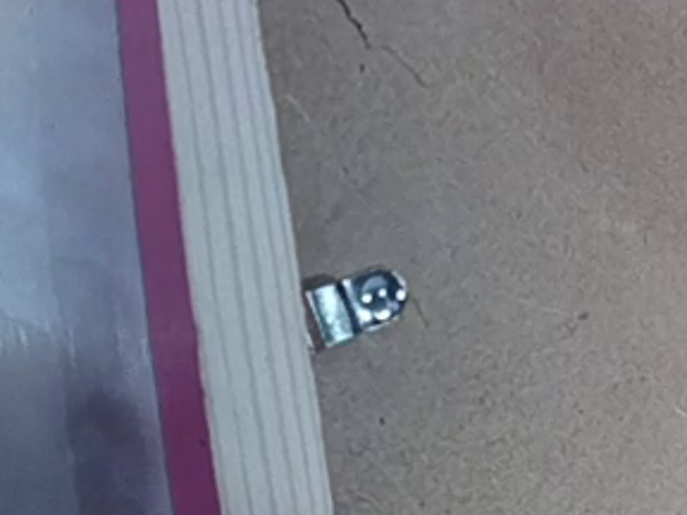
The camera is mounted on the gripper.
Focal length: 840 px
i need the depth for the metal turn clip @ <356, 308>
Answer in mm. 116 millimeters.
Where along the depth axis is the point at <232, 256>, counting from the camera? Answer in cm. 10.2 centimeters.
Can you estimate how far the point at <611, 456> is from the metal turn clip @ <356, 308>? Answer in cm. 5.3 centimeters.
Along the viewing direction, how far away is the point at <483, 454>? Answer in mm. 122 millimeters.
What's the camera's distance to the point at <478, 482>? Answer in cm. 12.1 centimeters.
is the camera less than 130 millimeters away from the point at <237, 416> Yes.
